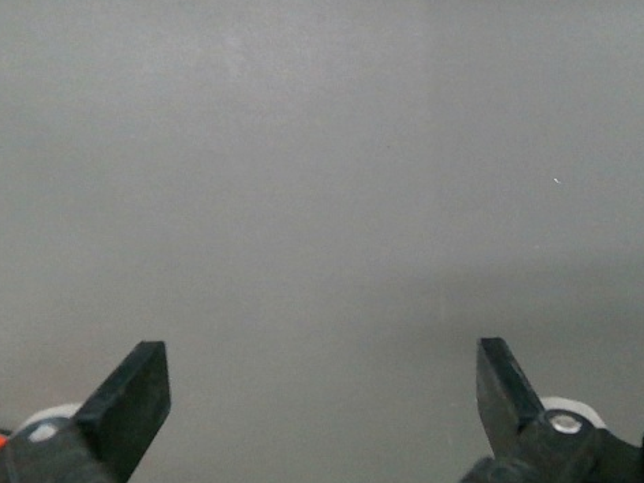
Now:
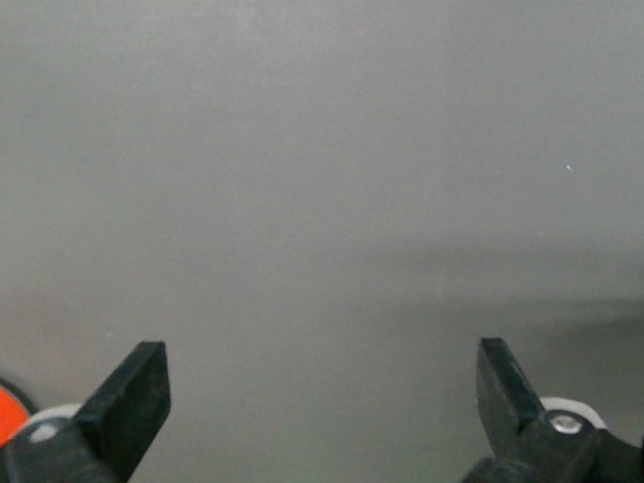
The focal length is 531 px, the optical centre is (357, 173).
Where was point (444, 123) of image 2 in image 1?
[432, 147]
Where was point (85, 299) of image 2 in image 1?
[96, 347]
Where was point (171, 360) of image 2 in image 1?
[184, 402]
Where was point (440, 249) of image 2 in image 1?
[439, 270]
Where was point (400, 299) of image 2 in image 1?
[405, 323]
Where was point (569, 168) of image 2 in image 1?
[557, 181]
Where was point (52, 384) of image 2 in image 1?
hidden
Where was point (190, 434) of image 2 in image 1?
[207, 476]
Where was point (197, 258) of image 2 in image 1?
[203, 298]
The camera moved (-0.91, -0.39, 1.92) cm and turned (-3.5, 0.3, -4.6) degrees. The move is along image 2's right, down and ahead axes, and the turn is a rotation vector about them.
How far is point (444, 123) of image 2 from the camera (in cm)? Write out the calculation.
Match in image 1: (432, 147)
Lens distortion: small
Without the rotation = (432, 147) rotated by (3.5, -0.3, 4.6) degrees = (433, 120)
Disparity in x = 433 - 444 = -11 px
Pixels from centre = 433 - 357 = 76 px
Depth = (focal length × move right - pixels from centre × move ahead) / disparity = (531 × (-0.91) - 76 × 1.92) / (-11) = (-483.21 - 145.92) / (-11) = -629.13 / (-11) = 57.2 cm
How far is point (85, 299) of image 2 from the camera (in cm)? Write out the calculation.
Match in image 1: (96, 347)
Lens distortion: small
Without the rotation = (96, 347) rotated by (3.5, -0.3, 4.6) degrees = (85, 291)
Disparity in y = 291 - 299 = -8 px, too small to triangulate
Estimated depth ≈ 59.9 cm
